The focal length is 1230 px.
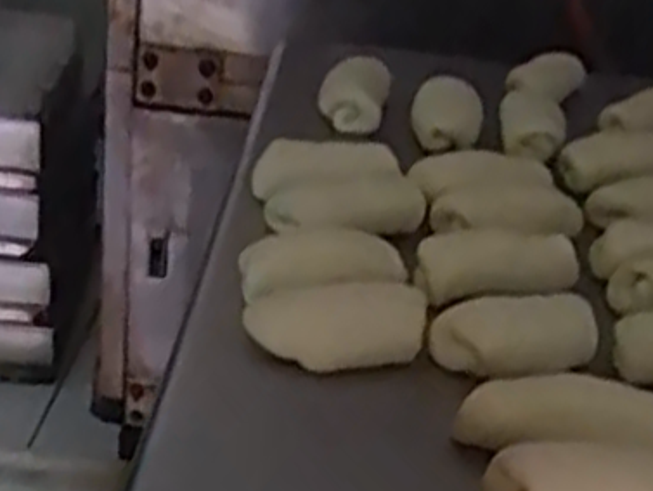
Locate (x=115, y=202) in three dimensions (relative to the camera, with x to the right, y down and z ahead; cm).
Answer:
(-30.1, -6.2, 174.9)

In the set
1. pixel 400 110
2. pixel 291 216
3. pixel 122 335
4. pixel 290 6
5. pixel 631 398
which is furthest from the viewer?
pixel 122 335

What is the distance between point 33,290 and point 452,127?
1323 millimetres

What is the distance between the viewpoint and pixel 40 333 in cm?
219.6

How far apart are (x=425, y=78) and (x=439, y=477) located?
0.54m

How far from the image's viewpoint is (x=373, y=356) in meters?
0.78

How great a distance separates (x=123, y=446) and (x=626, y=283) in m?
1.34

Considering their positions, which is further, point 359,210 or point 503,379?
point 359,210

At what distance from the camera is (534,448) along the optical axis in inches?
25.23

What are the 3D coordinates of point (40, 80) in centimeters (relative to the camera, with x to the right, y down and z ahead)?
(-50.2, -28.9, 215.8)

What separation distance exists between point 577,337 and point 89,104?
186.4 cm

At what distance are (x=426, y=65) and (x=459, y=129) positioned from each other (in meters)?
0.14

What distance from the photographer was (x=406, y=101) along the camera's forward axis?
107.7cm

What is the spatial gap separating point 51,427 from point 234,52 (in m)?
0.88

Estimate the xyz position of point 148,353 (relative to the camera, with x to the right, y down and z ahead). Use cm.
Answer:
(-27.3, 16.4, 187.5)

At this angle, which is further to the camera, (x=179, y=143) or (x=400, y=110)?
(x=179, y=143)

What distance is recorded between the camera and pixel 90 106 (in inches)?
97.63

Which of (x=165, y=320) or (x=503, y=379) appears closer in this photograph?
(x=503, y=379)

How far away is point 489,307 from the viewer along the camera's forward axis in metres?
0.75

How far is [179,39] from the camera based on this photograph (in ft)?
5.46

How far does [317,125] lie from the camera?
106.0 cm

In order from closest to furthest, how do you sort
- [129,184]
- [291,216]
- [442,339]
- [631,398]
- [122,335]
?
[631,398] → [442,339] → [291,216] → [129,184] → [122,335]

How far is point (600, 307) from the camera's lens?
82.1 cm
